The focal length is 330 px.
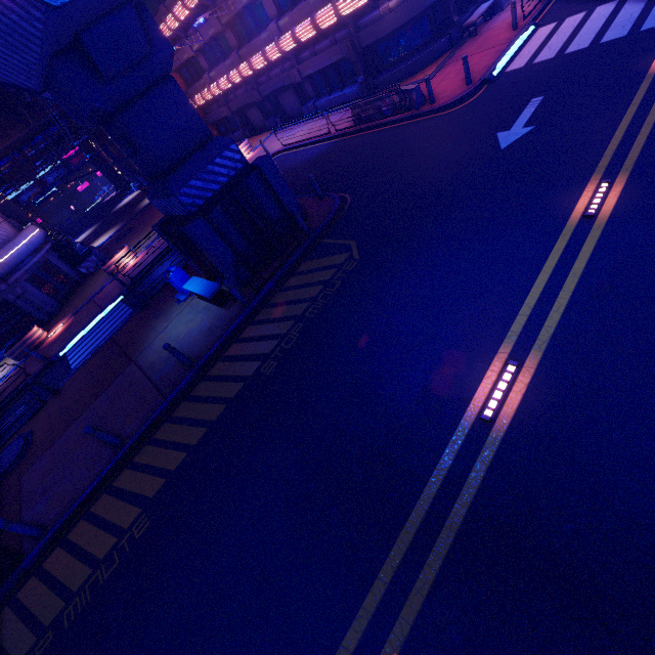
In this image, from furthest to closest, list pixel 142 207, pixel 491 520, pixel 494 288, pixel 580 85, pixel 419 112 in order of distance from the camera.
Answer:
pixel 142 207, pixel 419 112, pixel 580 85, pixel 494 288, pixel 491 520

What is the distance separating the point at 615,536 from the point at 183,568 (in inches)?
274

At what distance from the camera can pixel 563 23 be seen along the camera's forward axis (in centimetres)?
1383

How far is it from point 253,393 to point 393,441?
4043 mm

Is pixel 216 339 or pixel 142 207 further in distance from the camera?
pixel 142 207

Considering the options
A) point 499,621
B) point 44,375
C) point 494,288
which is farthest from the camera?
point 44,375

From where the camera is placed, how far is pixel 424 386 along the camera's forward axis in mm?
6293

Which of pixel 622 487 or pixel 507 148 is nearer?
pixel 622 487

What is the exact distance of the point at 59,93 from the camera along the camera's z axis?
9383 mm

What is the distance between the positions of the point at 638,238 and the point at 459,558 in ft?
21.2

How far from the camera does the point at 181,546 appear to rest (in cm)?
661

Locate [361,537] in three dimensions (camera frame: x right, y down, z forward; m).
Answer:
(0.54, 3.31, 5.16)

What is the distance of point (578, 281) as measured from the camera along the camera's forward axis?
614 centimetres

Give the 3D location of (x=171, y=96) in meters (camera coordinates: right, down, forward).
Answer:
(-4.74, -7.00, 9.94)

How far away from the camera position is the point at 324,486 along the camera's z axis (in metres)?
5.97

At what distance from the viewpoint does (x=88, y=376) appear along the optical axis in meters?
13.6

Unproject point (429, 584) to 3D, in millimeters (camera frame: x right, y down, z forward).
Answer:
(1371, 3466, 4410)

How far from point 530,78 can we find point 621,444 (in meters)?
13.7

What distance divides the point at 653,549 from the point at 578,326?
323 centimetres

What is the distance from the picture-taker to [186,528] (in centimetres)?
682

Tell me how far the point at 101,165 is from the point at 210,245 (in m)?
56.5

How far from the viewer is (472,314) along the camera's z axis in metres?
6.80

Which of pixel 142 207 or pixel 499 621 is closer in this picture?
pixel 499 621
